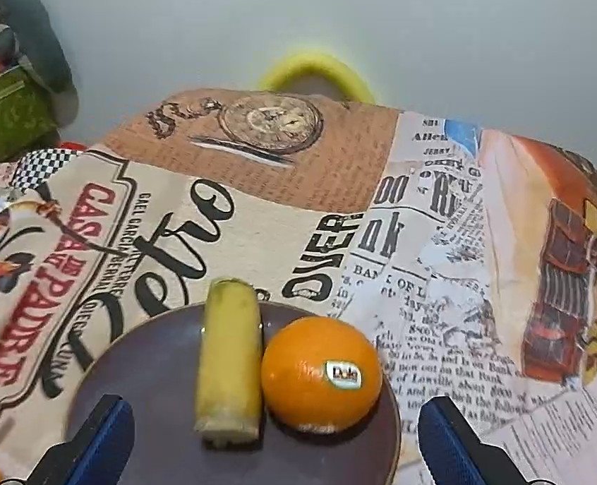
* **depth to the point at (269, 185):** 18 inches.
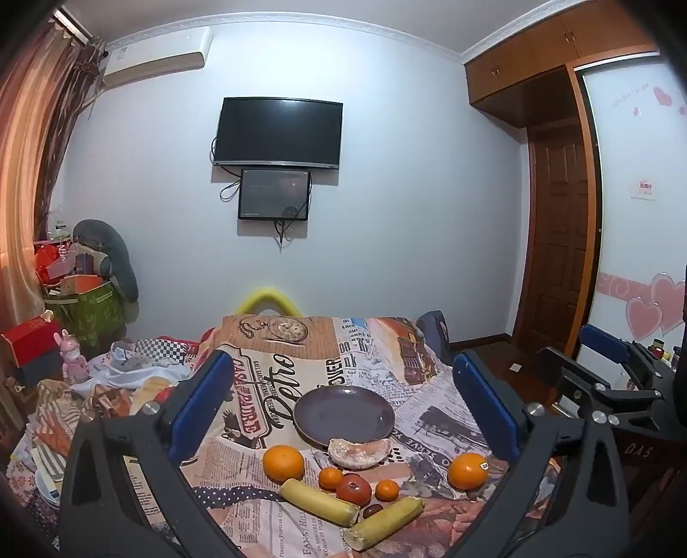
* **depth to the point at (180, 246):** 53 inches.
